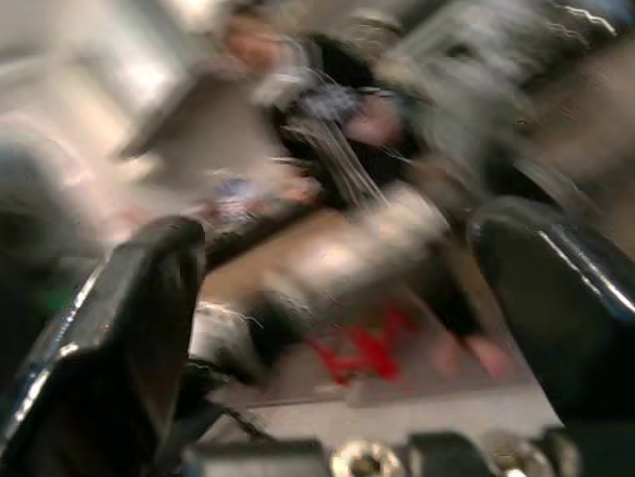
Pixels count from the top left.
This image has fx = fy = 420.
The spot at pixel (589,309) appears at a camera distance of 2.6 inches.
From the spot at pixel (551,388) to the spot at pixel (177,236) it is 3.1 inches.
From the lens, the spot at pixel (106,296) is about 2.4 inches away.
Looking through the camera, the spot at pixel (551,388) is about 3.2 inches away.
